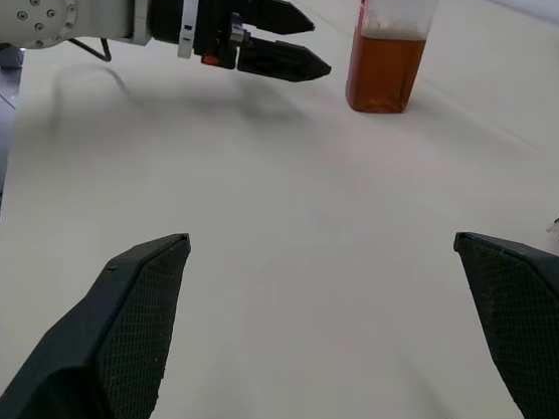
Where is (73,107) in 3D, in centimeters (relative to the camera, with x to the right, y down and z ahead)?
(-17.2, -8.6, 33.0)

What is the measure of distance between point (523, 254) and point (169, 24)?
1.000ft

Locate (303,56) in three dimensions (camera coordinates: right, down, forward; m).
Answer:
(0.019, -0.125, 0.323)

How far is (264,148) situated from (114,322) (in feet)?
0.803

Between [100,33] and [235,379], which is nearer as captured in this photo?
[235,379]

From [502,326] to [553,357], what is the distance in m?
0.016

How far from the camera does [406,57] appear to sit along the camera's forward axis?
12.63 inches

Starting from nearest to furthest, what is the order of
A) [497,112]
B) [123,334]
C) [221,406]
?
[123,334] → [221,406] → [497,112]

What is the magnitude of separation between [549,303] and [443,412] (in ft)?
0.363

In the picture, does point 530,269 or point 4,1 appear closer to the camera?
point 530,269

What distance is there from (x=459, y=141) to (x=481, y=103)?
3.31 inches

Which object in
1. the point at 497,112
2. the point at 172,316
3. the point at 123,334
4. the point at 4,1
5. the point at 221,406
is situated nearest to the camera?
the point at 123,334

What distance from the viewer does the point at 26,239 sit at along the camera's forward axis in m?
0.223

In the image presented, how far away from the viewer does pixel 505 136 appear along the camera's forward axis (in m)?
0.333

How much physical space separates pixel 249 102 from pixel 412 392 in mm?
266

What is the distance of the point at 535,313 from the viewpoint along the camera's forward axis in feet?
0.232

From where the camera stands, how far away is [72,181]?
0.860 ft

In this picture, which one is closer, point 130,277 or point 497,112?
point 130,277

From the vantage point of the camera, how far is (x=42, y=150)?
284 mm

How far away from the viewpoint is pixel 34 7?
275 millimetres

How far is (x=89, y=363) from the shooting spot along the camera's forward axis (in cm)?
5.6

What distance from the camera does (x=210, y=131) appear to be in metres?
0.310

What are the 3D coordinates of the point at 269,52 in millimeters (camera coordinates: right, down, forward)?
(-7, -124, 313)
